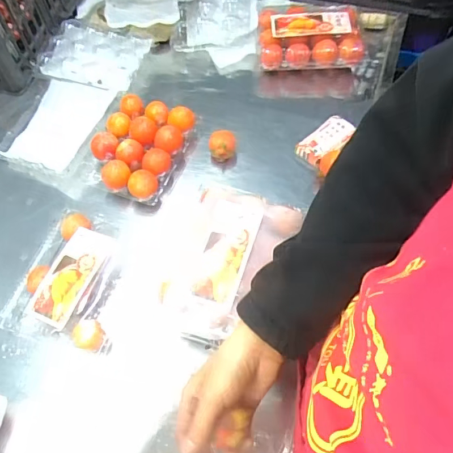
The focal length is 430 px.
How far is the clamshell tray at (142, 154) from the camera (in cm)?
70.2
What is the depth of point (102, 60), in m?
0.793
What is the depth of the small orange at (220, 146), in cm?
69.7
